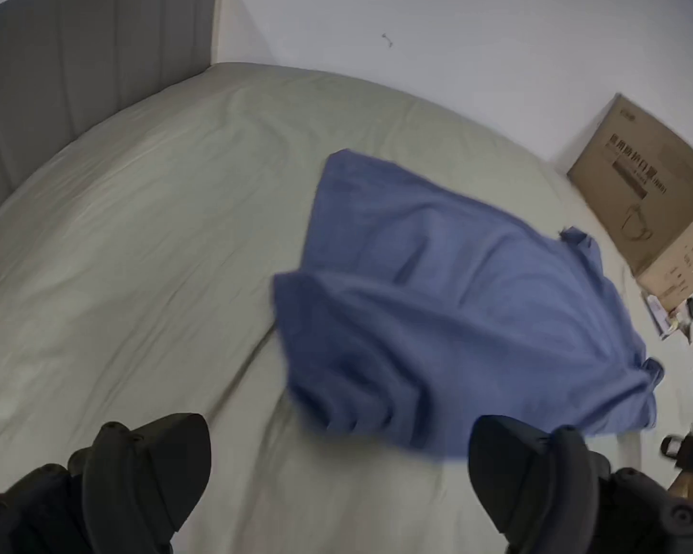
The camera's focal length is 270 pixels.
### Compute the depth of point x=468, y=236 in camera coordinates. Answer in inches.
12.6 inches

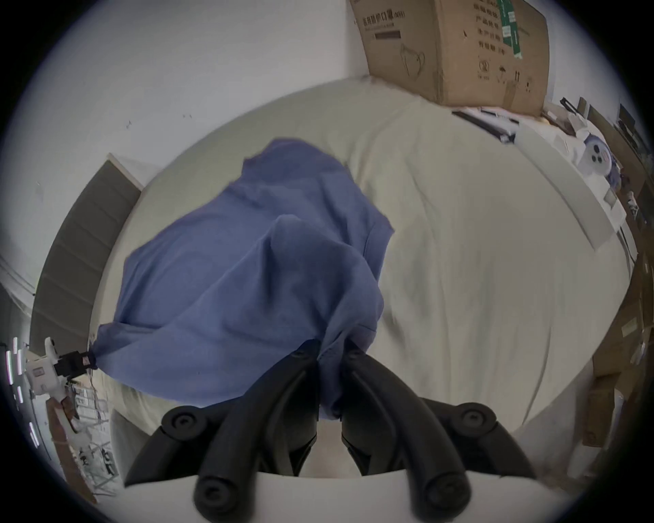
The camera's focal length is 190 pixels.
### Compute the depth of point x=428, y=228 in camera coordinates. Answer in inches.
7.5 inches

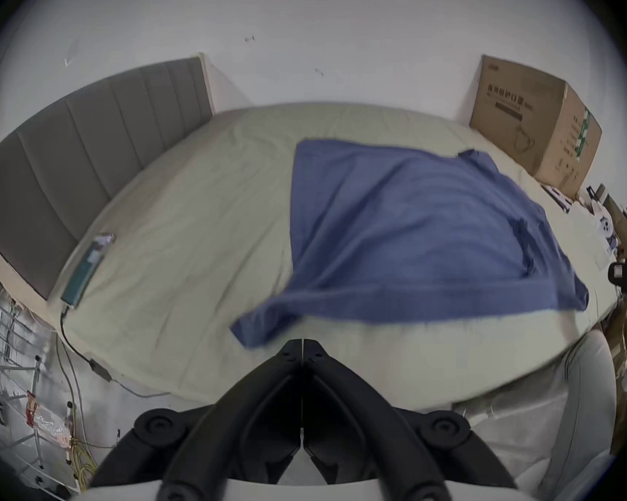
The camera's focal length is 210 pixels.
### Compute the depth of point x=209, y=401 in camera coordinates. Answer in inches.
5.3 inches

